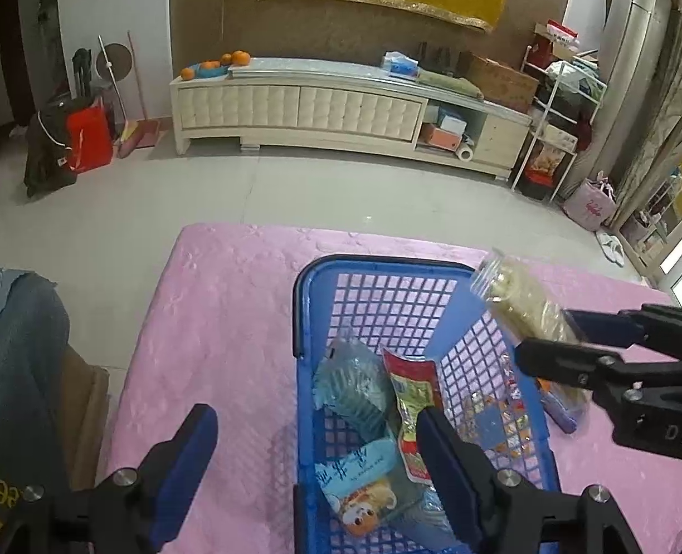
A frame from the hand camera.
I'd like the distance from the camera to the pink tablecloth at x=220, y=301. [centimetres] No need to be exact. 39 centimetres
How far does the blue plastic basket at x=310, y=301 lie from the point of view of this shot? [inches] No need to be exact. 10 inches
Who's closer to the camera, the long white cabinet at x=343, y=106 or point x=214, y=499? Point x=214, y=499
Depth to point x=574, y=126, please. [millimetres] 1371 millimetres
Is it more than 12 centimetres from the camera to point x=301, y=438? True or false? True
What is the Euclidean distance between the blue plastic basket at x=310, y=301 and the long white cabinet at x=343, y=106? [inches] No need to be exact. 55 inches
